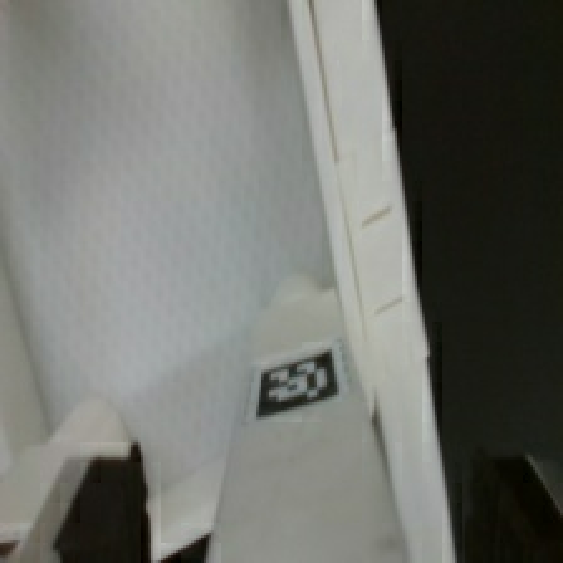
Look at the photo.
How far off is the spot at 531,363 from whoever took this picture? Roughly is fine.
18 cm
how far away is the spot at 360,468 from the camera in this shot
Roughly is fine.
7 cm
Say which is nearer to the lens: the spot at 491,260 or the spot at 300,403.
the spot at 300,403
